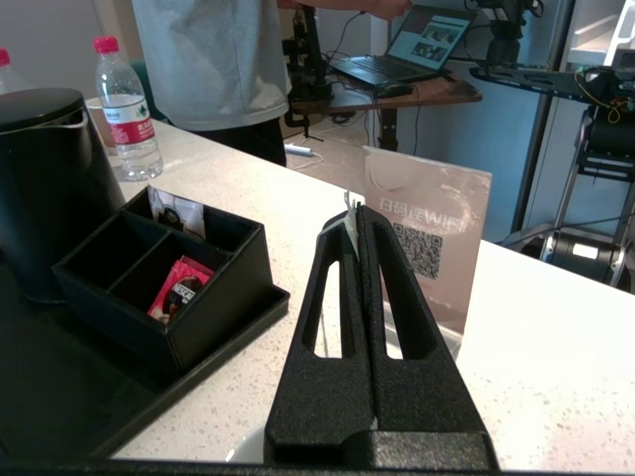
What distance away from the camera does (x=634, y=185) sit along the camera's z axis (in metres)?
0.983

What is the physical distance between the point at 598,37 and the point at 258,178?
1241mm

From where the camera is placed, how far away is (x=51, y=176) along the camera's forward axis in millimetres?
388

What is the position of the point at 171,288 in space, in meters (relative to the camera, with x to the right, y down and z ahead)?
(-0.131, 0.045, 0.384)

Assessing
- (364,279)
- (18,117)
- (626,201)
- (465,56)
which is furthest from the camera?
(465,56)

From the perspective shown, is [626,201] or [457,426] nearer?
[457,426]

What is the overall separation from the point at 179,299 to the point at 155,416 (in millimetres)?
95

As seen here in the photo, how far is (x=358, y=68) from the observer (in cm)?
133.1

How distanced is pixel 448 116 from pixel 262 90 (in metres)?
0.798

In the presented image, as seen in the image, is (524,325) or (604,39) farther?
(604,39)

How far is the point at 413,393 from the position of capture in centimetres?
7.3

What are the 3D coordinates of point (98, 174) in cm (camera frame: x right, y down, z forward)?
(-21.8, -6.3, 42.6)

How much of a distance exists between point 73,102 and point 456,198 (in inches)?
13.70

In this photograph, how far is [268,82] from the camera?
102.3 centimetres

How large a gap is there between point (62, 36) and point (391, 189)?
208.0 centimetres

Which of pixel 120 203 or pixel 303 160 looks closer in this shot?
pixel 120 203

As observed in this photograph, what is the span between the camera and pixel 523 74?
107.9 centimetres

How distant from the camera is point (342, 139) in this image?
2.757m

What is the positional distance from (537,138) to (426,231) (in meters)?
1.223

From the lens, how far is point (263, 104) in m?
1.028

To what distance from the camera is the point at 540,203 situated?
4.796 feet

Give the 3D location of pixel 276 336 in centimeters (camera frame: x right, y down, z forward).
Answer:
(-3.8, 9.1, 39.2)

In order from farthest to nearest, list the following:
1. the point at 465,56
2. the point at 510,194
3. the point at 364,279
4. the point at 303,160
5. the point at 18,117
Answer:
the point at 303,160 → the point at 510,194 → the point at 465,56 → the point at 18,117 → the point at 364,279
